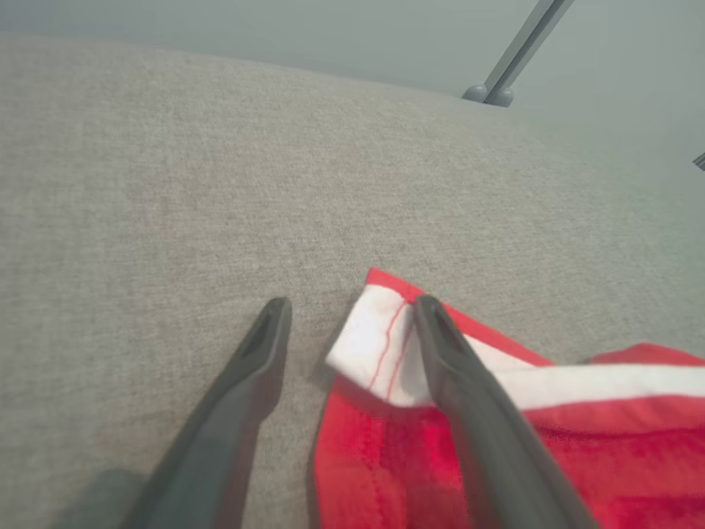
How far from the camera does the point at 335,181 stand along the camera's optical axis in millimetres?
154

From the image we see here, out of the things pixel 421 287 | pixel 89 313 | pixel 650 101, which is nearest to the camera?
pixel 89 313

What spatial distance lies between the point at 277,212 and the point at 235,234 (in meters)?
0.02

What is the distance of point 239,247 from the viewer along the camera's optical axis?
12.0cm

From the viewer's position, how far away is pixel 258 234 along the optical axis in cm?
12.5

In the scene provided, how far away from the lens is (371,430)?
3.86 inches

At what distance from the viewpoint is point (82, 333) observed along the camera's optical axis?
9.1 centimetres

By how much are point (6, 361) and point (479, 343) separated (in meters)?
0.13

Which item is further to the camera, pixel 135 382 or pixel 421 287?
pixel 421 287

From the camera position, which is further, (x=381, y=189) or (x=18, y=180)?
(x=381, y=189)

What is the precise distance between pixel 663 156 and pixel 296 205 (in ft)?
1.40

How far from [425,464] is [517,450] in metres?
0.04

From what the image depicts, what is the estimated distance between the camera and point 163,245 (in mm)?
112

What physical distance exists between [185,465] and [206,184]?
0.10 meters

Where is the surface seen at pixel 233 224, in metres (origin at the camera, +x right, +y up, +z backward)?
(-0.041, 0.014, -0.124)

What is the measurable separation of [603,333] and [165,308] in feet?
0.57

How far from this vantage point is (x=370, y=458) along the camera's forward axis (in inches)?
3.70

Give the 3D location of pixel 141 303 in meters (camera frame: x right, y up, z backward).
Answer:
(-0.058, -0.011, -0.100)

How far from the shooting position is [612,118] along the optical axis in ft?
2.45

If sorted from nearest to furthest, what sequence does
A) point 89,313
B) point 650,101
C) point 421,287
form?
point 89,313, point 421,287, point 650,101

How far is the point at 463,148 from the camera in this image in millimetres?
211

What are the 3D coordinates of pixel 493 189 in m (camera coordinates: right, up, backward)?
(0.076, 0.040, -0.193)

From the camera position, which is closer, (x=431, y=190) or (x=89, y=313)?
(x=89, y=313)
